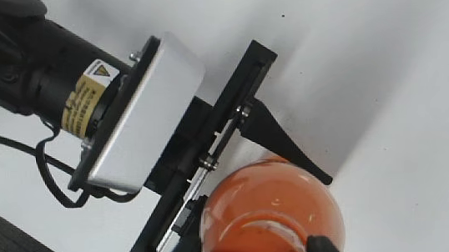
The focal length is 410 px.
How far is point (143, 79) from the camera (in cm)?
17.2
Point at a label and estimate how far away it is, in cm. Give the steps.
Location: (83, 101)
Opposite edges: (68, 131), (105, 62)
Size in the image = sqrt((105 - 68)^2 + (131 - 62)^2) = 78 px
Actual size ≈ 4.6 cm
Depth = focal length * actual size / size in the image = 410 * 4.6 / 78 = 24.2 cm
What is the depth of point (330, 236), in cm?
14.7
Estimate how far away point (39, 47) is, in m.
0.226
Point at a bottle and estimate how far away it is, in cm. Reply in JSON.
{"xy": [262, 212], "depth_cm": 12.9}
